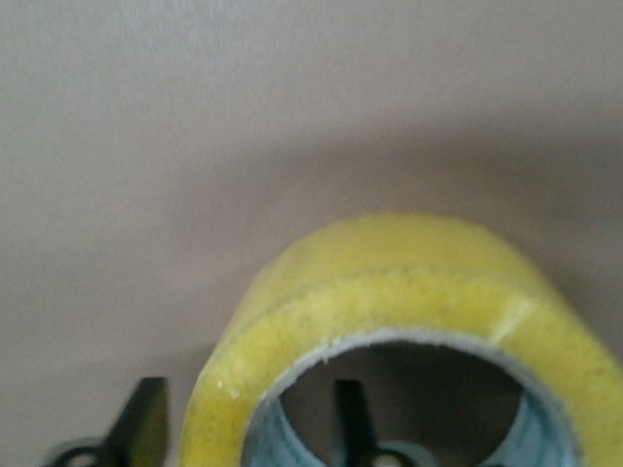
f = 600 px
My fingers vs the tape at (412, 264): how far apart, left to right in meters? 0.036 metres to the right
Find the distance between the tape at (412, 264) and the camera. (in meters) 0.129 metres
